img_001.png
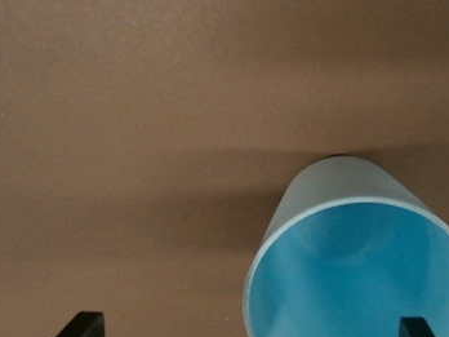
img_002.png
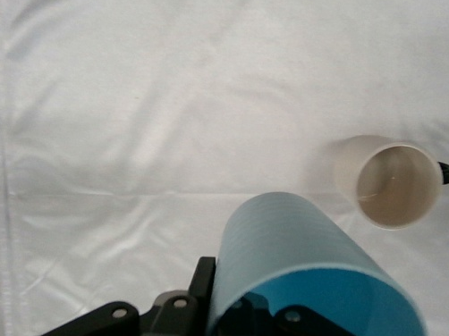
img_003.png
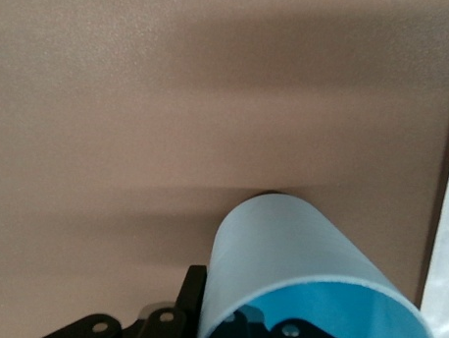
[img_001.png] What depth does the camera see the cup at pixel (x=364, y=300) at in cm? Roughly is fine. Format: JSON {"estimate_cm": 21}
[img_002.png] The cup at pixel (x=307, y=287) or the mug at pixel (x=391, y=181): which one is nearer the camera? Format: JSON {"estimate": "cup"}
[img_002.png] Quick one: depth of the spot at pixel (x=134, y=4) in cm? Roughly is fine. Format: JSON {"estimate_cm": 39}
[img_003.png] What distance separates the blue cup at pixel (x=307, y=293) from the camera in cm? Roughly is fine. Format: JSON {"estimate_cm": 19}
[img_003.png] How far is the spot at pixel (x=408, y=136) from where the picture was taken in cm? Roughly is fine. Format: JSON {"estimate_cm": 17}
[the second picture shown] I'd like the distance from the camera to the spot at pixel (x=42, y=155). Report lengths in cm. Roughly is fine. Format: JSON {"estimate_cm": 43}
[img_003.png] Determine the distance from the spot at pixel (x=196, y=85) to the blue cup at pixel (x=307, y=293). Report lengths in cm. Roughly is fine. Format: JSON {"estimate_cm": 11}
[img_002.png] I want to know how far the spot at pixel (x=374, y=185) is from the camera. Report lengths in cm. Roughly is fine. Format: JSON {"estimate_cm": 42}
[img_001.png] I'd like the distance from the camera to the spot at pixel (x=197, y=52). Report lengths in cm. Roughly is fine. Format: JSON {"estimate_cm": 22}
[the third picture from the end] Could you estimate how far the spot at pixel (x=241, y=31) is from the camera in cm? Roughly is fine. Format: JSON {"estimate_cm": 22}
